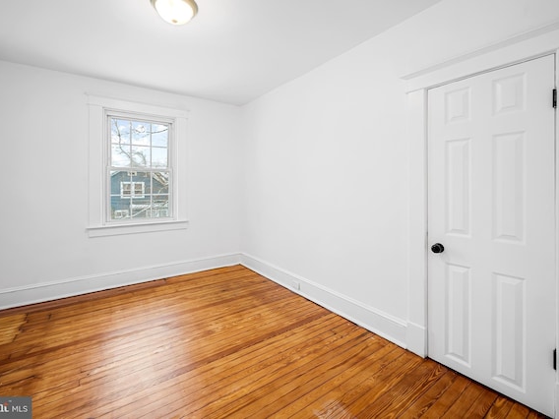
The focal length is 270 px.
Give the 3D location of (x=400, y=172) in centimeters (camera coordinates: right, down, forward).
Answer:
(104, -32, 234)

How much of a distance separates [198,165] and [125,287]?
2070mm

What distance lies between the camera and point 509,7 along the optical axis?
168 centimetres

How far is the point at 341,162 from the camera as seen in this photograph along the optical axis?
113 inches

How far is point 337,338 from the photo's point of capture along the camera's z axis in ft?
8.08

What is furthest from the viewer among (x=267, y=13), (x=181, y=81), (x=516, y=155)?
(x=181, y=81)

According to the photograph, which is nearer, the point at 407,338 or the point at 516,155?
the point at 516,155

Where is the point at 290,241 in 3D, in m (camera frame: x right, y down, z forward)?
(0.15, 0.44, 3.70)

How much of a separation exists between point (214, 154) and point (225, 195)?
2.32 ft

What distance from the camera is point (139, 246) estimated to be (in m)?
3.91

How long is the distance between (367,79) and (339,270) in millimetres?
1956

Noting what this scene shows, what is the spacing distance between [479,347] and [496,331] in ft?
0.56

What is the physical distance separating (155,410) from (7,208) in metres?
2.99

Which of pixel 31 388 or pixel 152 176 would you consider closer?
pixel 31 388

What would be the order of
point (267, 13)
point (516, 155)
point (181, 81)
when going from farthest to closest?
point (181, 81) > point (267, 13) > point (516, 155)

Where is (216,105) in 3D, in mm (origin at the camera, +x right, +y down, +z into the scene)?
(-1062, -1732, 4503)

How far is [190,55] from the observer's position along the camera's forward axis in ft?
9.55

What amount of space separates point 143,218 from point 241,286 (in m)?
1.81

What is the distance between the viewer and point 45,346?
232 cm

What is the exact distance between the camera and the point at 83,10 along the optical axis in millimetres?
2153

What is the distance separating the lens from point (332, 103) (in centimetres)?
297

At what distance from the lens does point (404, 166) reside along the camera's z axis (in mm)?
2298

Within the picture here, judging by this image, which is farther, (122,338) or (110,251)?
(110,251)
